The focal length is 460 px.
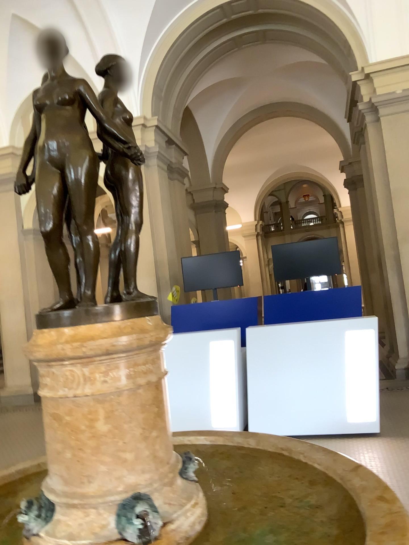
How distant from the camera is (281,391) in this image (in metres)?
4.69

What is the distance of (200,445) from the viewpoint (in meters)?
2.43

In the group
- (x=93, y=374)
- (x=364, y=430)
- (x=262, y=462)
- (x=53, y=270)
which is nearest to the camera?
(x=93, y=374)

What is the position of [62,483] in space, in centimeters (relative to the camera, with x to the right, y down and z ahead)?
(-47, 69, 148)

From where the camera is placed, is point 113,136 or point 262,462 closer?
point 113,136

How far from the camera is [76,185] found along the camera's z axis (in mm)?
1513

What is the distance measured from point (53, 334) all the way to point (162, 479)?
62 centimetres

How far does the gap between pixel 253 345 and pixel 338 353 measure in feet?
2.81

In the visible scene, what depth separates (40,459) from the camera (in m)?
2.24

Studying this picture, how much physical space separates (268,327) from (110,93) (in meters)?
3.42

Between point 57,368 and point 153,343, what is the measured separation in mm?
324

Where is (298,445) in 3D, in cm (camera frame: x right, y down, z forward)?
(44, 83, 216)

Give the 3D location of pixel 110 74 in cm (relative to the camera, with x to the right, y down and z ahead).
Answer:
(-37, -77, 178)

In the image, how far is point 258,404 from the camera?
15.6ft

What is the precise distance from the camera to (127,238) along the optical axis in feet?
5.66

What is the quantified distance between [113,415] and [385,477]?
2.86m

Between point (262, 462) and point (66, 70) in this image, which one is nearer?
point (66, 70)

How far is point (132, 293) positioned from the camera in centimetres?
170

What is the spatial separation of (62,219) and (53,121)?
332mm

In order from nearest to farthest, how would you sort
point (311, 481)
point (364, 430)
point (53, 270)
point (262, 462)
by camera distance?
1. point (53, 270)
2. point (311, 481)
3. point (262, 462)
4. point (364, 430)

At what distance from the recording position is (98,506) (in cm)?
144

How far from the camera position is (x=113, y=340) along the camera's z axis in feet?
4.86
